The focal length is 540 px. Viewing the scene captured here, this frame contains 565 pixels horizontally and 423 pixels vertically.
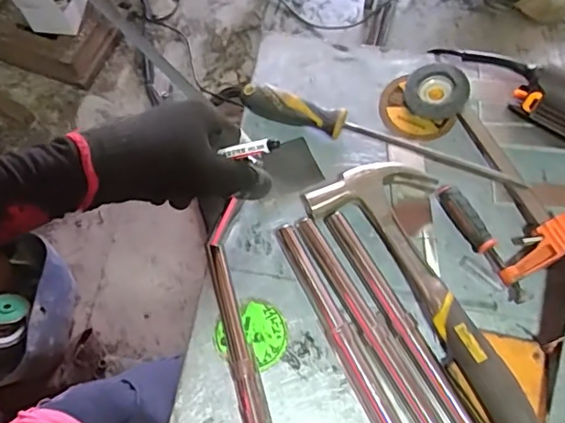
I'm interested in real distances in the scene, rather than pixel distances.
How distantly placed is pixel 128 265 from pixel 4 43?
81.7 cm

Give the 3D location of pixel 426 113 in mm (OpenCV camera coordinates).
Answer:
(153, -105, 576)

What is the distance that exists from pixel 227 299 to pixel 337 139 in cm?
20.7

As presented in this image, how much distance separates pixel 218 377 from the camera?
48.8 cm

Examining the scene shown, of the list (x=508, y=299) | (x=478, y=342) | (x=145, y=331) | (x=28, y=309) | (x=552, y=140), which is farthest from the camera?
(x=145, y=331)

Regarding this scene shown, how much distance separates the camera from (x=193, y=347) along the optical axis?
498 millimetres

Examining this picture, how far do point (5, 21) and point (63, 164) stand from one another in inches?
59.84

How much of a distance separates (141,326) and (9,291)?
1.066ft

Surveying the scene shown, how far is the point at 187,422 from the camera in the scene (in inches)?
18.54

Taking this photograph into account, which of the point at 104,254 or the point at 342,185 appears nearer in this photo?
the point at 342,185

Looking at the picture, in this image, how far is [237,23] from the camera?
1825mm

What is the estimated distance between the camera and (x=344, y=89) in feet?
1.981

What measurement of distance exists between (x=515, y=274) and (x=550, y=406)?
0.381 feet

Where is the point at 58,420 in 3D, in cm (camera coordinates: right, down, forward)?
(-18.1, 16.9, 43.7)

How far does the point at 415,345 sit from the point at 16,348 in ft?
3.359

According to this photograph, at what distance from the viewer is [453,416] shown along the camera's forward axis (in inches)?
18.10

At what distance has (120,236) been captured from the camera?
4.722 feet

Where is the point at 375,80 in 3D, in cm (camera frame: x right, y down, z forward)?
(10.4, -14.7, 60.6)

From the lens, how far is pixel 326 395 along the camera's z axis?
0.481 m

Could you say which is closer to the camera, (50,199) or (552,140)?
(50,199)

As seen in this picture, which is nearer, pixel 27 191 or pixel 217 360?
pixel 27 191

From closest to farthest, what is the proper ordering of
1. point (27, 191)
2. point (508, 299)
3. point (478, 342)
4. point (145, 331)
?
point (27, 191) → point (478, 342) → point (508, 299) → point (145, 331)

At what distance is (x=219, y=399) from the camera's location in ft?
1.575
